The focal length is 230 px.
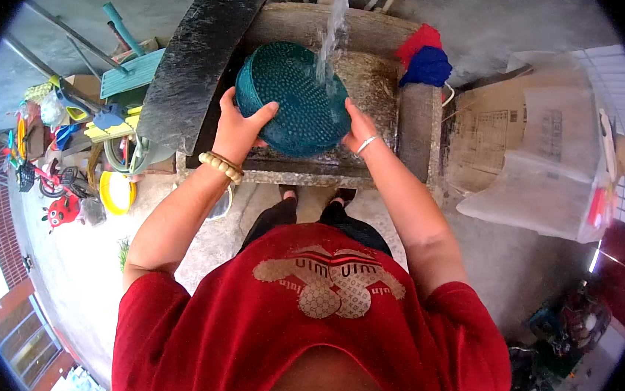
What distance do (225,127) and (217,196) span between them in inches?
3.78

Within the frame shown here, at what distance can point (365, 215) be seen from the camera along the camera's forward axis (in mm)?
1256

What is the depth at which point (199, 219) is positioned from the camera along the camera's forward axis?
29.3cm

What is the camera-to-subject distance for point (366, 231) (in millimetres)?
1277

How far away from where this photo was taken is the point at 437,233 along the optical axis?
33.3cm

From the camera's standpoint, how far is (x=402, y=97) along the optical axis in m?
0.616

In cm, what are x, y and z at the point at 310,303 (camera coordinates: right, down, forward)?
(-0.2, 11.2, 21.9)

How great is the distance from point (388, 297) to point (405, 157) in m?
0.512

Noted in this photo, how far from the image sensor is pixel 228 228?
1.272 metres

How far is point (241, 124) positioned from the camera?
0.291 meters

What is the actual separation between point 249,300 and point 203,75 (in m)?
0.466

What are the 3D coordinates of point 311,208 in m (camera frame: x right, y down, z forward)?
(-0.007, 0.072, 1.252)

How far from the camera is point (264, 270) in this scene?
0.775 ft

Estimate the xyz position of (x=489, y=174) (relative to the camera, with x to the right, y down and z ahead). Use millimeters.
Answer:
(835, -104, 834)

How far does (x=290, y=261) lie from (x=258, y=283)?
0.052 metres

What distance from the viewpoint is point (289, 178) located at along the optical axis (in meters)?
0.483
